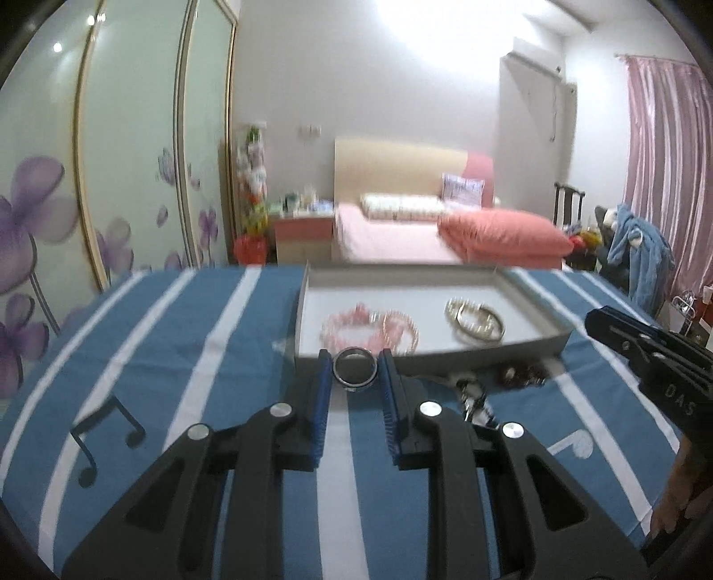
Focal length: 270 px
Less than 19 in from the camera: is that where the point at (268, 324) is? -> yes
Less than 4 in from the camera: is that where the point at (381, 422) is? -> no
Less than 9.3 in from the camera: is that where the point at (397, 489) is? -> yes
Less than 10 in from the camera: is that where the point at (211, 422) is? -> yes
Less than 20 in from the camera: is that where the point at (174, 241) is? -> no
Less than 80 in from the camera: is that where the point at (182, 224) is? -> yes
